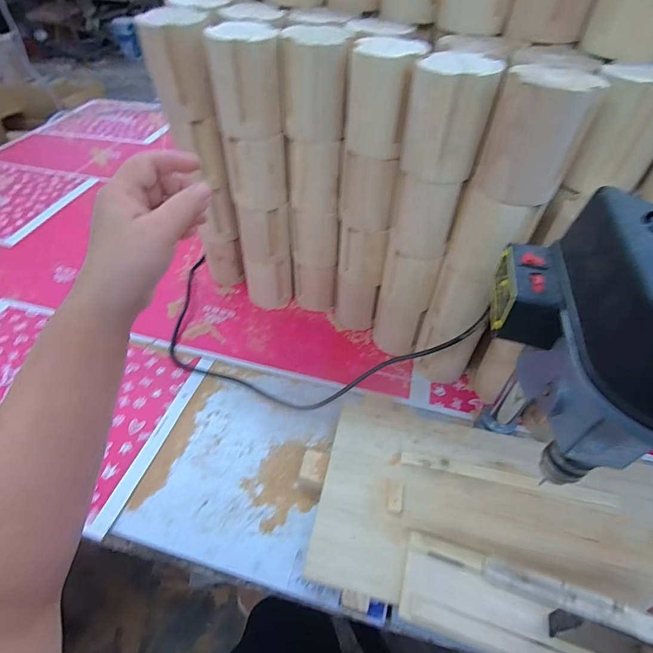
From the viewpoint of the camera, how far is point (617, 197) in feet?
0.863

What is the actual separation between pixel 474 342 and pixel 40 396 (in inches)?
18.97

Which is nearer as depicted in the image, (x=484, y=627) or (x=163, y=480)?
(x=484, y=627)

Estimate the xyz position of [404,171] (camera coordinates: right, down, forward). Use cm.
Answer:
(8.6, -17.2, 42.6)

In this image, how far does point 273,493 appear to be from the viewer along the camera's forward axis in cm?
46.5

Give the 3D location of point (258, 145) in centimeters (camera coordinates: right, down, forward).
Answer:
(-8.3, -21.9, 46.5)

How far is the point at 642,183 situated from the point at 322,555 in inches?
19.46

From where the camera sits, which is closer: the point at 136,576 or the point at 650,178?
the point at 650,178

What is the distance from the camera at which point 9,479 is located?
205 mm

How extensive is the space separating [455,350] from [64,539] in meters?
0.469

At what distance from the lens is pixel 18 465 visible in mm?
208

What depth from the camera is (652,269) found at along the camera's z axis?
20.7cm

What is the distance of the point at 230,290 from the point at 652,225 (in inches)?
23.88

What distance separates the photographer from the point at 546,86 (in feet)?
1.013

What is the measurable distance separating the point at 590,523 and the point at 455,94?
467 mm

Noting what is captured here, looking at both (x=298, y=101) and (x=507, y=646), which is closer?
(x=507, y=646)

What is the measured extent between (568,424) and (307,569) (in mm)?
282

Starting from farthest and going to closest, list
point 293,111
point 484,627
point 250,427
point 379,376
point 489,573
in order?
point 379,376 > point 250,427 > point 293,111 > point 484,627 > point 489,573

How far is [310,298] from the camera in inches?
26.62

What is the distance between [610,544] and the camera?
410mm

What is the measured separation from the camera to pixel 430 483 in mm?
443

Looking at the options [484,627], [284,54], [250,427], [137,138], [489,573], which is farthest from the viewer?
[137,138]

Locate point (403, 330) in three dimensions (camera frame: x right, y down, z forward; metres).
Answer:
(0.118, 0.007, 0.588)
